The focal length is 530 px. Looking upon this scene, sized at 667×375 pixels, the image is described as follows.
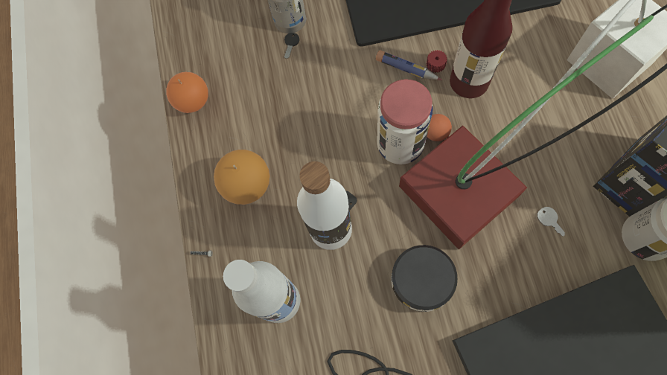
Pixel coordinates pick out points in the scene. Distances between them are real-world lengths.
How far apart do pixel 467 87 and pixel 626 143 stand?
0.24m

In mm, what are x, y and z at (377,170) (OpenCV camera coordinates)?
(65, -25, 773)

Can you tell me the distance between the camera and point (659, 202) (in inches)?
25.42

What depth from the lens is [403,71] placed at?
32.09 inches

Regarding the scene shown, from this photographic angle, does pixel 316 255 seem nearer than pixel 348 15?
Yes

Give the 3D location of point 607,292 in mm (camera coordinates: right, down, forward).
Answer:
(351, 135, 679)

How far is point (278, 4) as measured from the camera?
2.582 feet

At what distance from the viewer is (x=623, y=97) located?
512 millimetres

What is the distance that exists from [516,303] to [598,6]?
1.613 feet

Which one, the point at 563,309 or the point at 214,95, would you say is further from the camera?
the point at 214,95

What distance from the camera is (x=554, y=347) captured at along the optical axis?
66.3 centimetres

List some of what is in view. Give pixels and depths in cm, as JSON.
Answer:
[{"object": "jar", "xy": [403, 120], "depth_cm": 64.7}, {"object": "bottle", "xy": [324, 207], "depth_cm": 58.2}, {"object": "can", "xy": [423, 278], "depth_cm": 68.6}]

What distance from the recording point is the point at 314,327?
2.330 ft

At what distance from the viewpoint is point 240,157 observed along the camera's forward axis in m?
0.72

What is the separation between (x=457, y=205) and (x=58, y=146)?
22.68 inches

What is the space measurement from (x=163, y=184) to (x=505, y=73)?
31.07 inches

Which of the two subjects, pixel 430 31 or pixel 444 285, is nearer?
pixel 444 285

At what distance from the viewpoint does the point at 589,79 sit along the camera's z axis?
2.609ft
